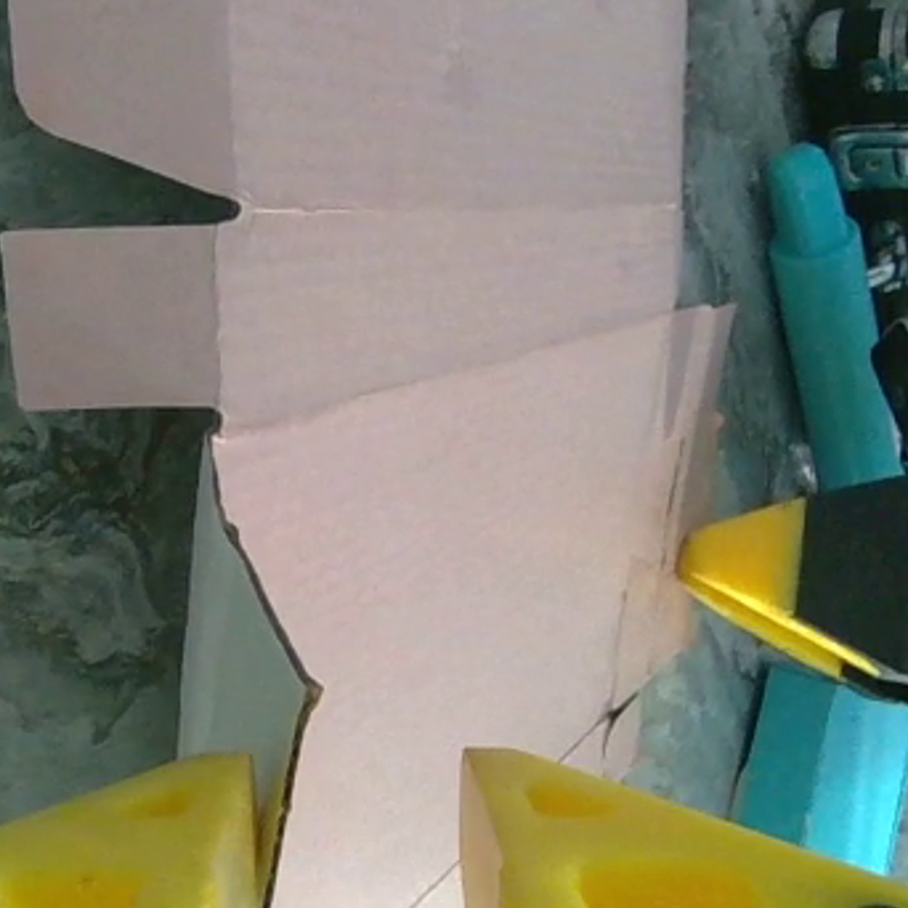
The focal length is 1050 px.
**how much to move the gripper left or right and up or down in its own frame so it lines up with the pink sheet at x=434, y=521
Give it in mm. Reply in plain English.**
To line the gripper up with the pink sheet at x=434, y=521 in its own frame, it should move 17 millimetres right and 43 millimetres down.

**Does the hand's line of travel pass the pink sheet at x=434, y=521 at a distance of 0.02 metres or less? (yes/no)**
No.

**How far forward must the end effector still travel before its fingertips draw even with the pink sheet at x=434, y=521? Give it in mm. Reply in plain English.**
The fingertips would draw even with the pink sheet at x=434, y=521 after a forward move of 120 millimetres.

